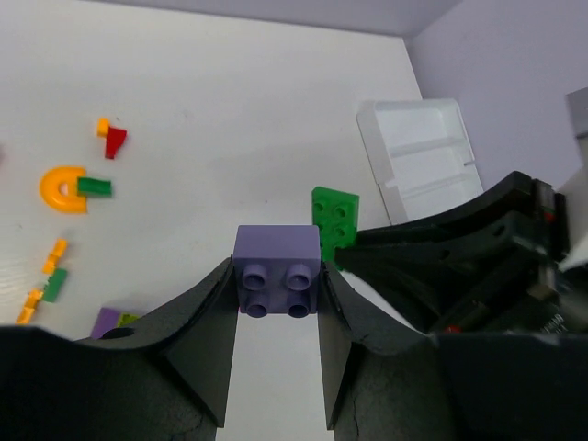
Estimate the camera's range to point x=277, y=329. [mm]
The estimated depth of point x=277, y=329 from the camera is 467 millimeters.
i need the depth for the purple two-by-two lego located at x=277, y=266
[mm]
The z-distance from the camera to the purple two-by-two lego located at x=277, y=266 is 131 millimeters.
Estimate depth: point x=544, y=328. [mm]
Measured from the camera, point x=544, y=328 is 183 millimeters away.
Q: distance between point x=186, y=360 and the purple two-by-two lego located at x=277, y=266 in mm?
The estimated distance from the purple two-by-two lego located at x=277, y=266 to point x=186, y=360 is 59 millimeters.
Guess how far point x=143, y=156 is from the lens. [mm]
Point x=143, y=156 sits 415 millimeters from the camera.
Work out how far point x=277, y=329 is from point x=270, y=328. [mm]
The 3D distance between point x=277, y=329 and point x=270, y=328 comes to 10 millimeters.
Can you measure point x=114, y=45 to point x=538, y=73 in mm?
The Euclidean distance from point x=114, y=45 to point x=538, y=73 measures 673 millimeters.
Along the viewing direction, how far away is point x=186, y=360 in mm?
The z-distance from the camera to point x=186, y=360 is 75 millimeters.
